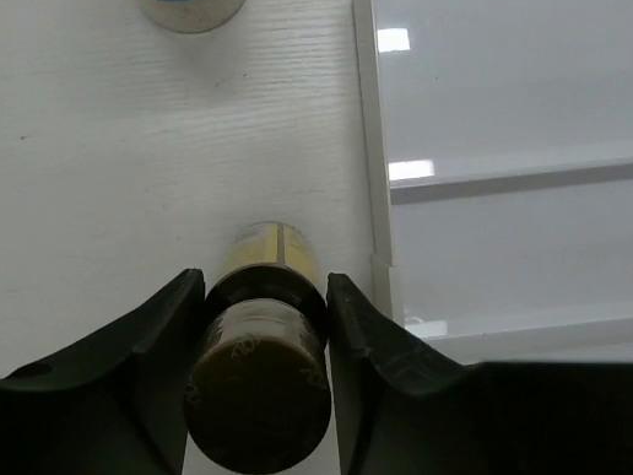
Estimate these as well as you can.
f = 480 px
**Ranking pixel (142, 441) and pixel (207, 467) by distance from the camera, which comes out farther?
(a) pixel (142, 441)
(b) pixel (207, 467)**
(b) pixel (207, 467)

**What's the distance from my viewpoint to pixel (310, 76)?
(a) 0.488 meters
(b) 0.231 meters**
(b) 0.231 meters

**I'm wondering how far pixel (428, 194) is from pixel (22, 295).
(a) 0.206 meters
(b) 0.129 meters**
(a) 0.206 meters

